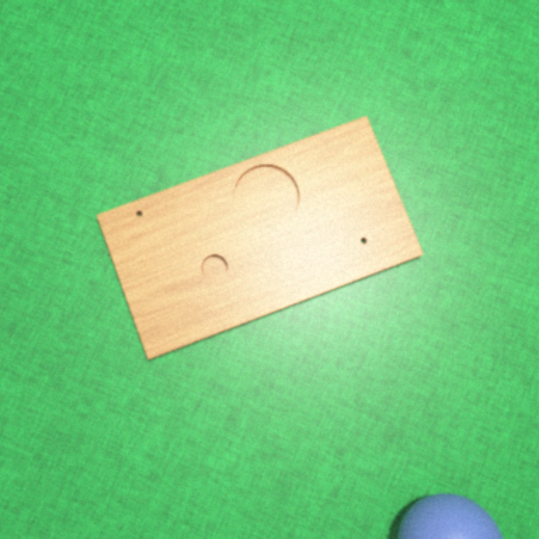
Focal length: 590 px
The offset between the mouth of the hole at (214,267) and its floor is 9 millimetres.
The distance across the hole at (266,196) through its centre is 44 millimetres.
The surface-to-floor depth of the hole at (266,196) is 7 millimetres.
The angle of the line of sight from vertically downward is 6°.
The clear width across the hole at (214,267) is 18 millimetres.
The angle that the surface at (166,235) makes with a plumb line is 90°.
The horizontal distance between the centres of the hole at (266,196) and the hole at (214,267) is 59 millimetres.
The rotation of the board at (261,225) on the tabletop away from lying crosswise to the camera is 21°.
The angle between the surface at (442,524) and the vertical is 41°.
